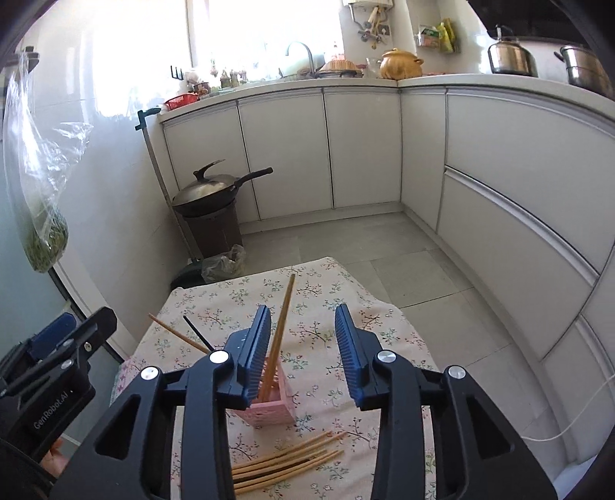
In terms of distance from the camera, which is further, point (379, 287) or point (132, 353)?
point (379, 287)

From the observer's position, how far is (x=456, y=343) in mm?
601

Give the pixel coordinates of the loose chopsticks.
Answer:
(285, 463)

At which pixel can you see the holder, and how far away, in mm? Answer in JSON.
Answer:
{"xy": [271, 409], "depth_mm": 244}

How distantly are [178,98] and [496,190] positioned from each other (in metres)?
1.428

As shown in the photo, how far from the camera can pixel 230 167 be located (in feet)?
3.527

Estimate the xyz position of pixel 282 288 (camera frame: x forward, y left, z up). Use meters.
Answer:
(0.530, 0.047, -0.076)

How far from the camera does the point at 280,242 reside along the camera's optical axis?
122.4 cm

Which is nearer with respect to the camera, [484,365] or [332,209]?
[484,365]

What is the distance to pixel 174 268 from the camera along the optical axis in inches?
38.64

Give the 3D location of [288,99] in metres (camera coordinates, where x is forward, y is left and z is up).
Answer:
(0.923, 0.072, 0.713)

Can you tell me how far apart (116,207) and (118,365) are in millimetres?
503

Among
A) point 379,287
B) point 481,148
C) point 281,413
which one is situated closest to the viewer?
point 281,413

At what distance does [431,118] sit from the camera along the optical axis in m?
0.761

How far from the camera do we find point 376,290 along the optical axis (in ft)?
2.829

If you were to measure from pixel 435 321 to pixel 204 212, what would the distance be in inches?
37.70

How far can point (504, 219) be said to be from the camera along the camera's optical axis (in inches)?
20.62

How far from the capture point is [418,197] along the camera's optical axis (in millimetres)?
1068

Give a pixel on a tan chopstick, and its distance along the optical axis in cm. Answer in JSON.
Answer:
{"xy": [282, 319], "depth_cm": 27.9}

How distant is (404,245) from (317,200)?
19.91 inches
